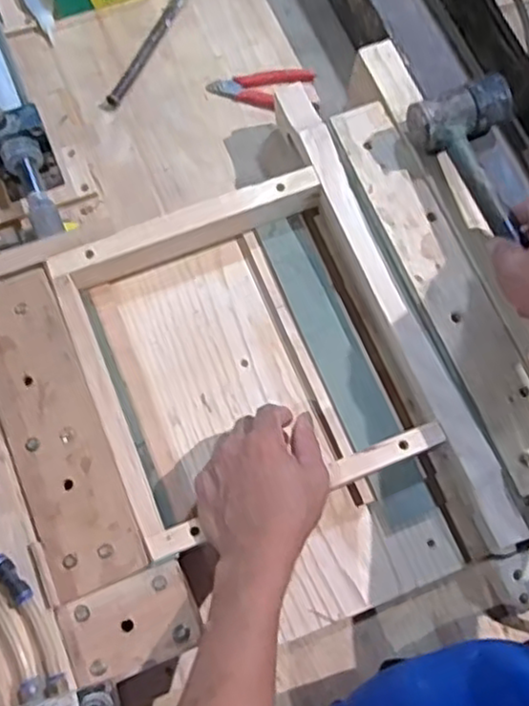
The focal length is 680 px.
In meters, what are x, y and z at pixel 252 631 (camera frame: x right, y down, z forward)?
(-0.008, 0.189, 0.452)

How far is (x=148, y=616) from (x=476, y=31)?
73.1 cm

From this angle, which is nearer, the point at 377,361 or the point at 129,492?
the point at 129,492

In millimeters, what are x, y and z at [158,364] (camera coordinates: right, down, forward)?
(-103, 12, 652)

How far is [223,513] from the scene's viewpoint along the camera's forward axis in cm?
52.8

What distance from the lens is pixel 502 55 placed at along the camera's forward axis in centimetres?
79.9

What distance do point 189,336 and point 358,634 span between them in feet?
1.041

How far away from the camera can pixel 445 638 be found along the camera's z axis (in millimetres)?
599

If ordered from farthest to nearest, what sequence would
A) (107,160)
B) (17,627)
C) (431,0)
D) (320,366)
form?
(431,0), (107,160), (320,366), (17,627)

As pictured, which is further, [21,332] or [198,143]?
[198,143]

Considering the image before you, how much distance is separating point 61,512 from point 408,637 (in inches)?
12.71

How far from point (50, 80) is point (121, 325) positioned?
0.314 metres

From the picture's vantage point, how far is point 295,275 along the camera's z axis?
674 millimetres

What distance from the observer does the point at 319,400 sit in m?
0.643

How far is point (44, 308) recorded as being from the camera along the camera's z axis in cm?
60.6

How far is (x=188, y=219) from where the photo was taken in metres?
0.661

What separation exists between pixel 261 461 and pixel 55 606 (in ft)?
0.639

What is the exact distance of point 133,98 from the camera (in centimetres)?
76.6

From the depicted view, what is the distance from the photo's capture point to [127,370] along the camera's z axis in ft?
2.106

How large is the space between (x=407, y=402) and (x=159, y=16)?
1.727ft

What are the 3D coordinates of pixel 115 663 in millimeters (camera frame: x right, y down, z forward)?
(-114, 236, 504)

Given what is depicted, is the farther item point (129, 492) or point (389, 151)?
point (389, 151)

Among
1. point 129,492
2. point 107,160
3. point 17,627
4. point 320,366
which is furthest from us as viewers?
point 107,160
